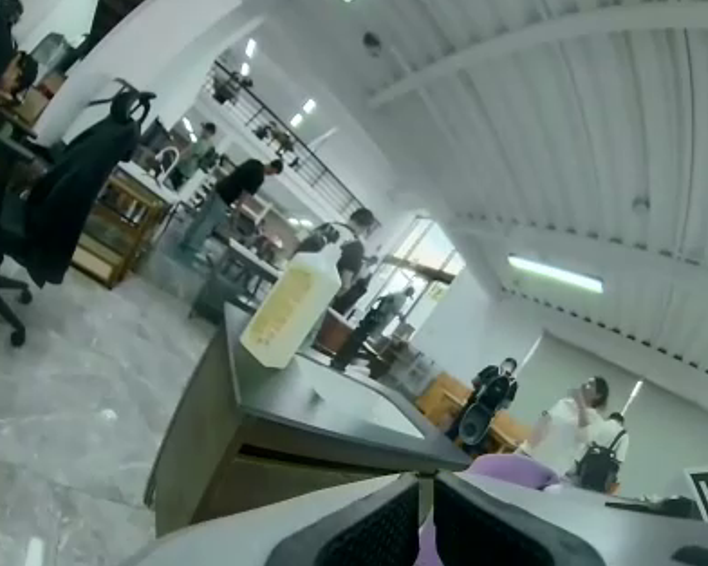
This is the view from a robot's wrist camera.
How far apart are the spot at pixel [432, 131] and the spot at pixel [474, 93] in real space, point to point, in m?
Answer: ~0.79 m.
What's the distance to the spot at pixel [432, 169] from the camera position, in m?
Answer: ~3.30 m.
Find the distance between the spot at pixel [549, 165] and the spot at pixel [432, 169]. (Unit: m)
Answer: ~1.58 m.
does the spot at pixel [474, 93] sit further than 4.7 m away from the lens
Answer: No.
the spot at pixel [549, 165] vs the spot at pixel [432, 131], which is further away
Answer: The spot at pixel [432, 131].
